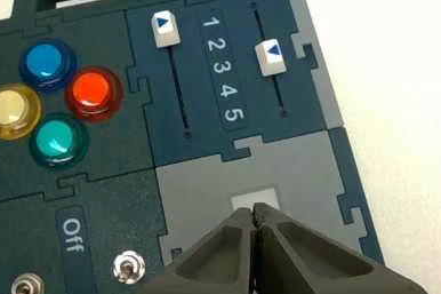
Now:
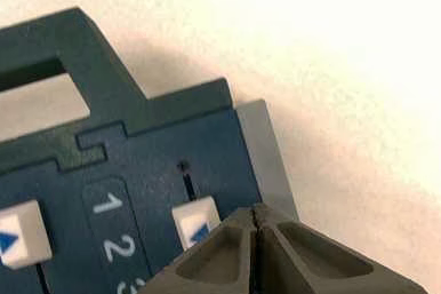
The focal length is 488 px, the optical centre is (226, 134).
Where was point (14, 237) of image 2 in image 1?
[166, 20]
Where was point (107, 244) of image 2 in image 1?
[210, 42]
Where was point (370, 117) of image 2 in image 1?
[358, 44]
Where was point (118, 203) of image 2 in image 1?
[217, 21]
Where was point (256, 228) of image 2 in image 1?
on the gripper
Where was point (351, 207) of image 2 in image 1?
[346, 99]
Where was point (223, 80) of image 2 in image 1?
out of view
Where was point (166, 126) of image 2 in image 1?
out of view
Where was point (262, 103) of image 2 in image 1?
out of view
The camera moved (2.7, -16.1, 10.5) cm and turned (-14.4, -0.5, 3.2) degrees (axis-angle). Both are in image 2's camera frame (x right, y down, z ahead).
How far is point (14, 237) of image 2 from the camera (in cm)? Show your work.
Match in image 1: (166, 20)
Lens distortion: small
Corrected for the turn = (166, 20) rotated by (14.4, 0.5, -3.2) degrees = (154, -116)
Parallax in y = -116 - 237 = -353 px
Pixels from centre = -116 - 134 = -250 px
Depth = (focal length * move down - pixels from centre * move ahead) / parallax = (488 * (-16.1) - (-250) * 10.5) / (-353) = (-7856.8 - (-2625)) / (-353) = -5231.8 / (-353) = 14.8 cm
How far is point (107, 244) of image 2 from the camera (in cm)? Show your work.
Match in image 1: (210, 42)
Lens distortion: small
Corrected for the turn = (210, 42) rotated by (14.4, 0.5, -3.2) degrees = (204, -93)
Parallax in y = -93 - 244 = -337 px
Pixels from centre = -93 - 134 = -227 px
Depth = (focal length * move down - pixels from centre * move ahead) / parallax = (488 * (-16.1) - (-227) * 10.5) / (-337) = (-7856.8 - (-2383.5)) / (-337) = -5473.3 / (-337) = 16.2 cm
